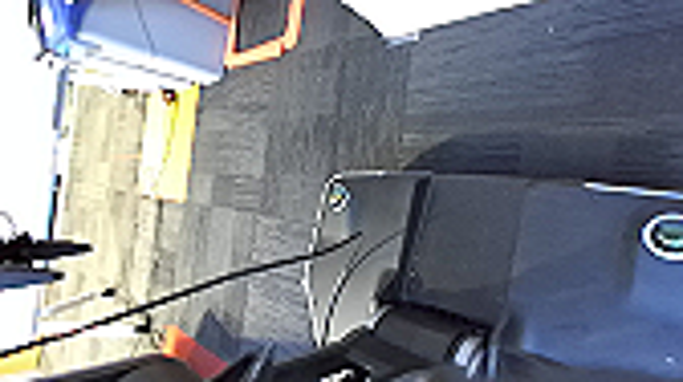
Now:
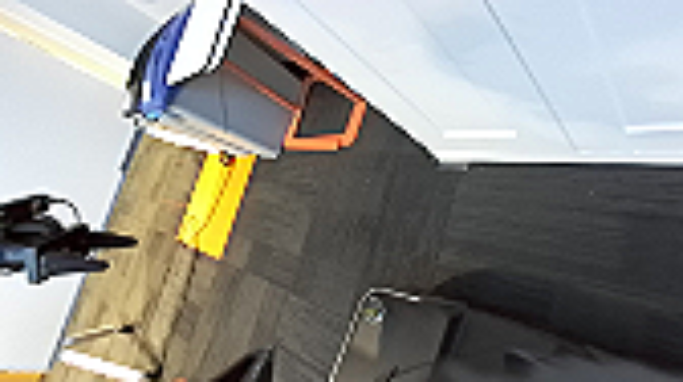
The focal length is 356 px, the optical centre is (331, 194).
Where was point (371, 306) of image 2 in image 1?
[335, 193]
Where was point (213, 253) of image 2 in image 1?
[176, 197]
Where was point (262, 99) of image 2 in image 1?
[189, 13]
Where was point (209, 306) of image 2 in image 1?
[183, 250]
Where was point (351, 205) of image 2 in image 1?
[305, 110]
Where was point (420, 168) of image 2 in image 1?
[370, 51]
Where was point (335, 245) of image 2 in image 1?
[296, 156]
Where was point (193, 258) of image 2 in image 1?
[157, 207]
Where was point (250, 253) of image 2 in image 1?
[212, 187]
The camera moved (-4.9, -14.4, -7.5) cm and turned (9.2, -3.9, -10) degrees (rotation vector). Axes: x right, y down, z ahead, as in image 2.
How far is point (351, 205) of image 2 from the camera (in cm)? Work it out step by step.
In image 1: (305, 110)
Lens distortion: small
Without the rotation = (305, 110) rotated by (-9.2, 3.9, 10) degrees = (339, 167)
Shift in y = 167 - 205 = -38 px
Pixels from centre = 167 - 194 = -27 px
Depth = (focal length × move down - pixels from centre × move ahead) / shift = (356 × (-14.4) - (-27) × (-7.5)) / (-38) = (-5126.4 - 202.5) / (-38) = -5328.9 / (-38) = 140.2 cm
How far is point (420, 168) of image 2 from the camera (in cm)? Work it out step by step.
In image 1: (370, 51)
Lens distortion: small
Without the rotation = (370, 51) rotated by (-9.2, 3.9, 10) degrees = (411, 123)
Shift in y = 123 - 168 = -45 px
Pixels from centre = 123 - 194 = -71 px
Depth = (focal length × move down - pixels from centre × move ahead) / shift = (356 × (-14.4) - (-71) × (-7.5)) / (-45) = (-5126.4 - 532.5) / (-45) = -5658.9 / (-45) = 125.8 cm
